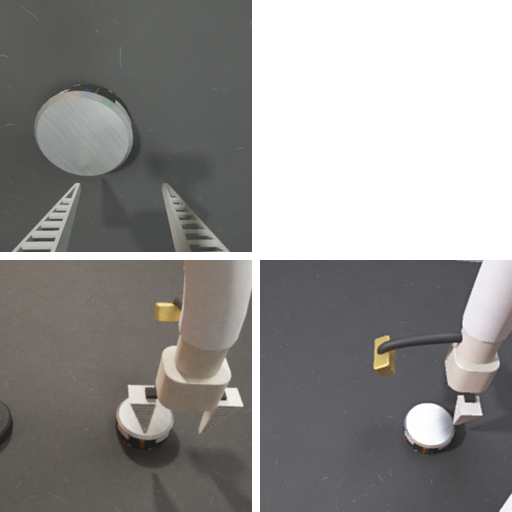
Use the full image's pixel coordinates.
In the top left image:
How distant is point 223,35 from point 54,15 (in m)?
0.137

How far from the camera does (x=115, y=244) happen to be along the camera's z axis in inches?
10.40

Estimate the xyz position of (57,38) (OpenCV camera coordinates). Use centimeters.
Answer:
(-5.6, -7.3, 12.8)

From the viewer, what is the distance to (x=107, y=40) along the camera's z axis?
129 mm

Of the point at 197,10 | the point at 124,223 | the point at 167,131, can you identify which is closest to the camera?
the point at 197,10

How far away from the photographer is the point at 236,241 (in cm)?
26.1

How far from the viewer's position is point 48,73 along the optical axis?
5.54 inches

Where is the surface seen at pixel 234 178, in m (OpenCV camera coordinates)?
(0.138, 0.066, 0.197)

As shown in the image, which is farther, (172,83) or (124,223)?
(124,223)

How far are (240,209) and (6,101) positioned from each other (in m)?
0.327

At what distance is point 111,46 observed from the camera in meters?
0.131

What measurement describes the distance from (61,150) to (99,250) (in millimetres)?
241

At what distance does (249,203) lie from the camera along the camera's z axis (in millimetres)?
218

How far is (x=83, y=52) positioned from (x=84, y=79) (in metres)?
0.023

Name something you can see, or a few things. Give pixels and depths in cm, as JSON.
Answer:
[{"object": "can", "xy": [85, 130], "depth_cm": 12.7}]

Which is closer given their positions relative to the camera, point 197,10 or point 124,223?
point 197,10

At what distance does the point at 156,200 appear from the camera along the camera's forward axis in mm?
215

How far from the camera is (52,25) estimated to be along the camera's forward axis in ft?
0.407
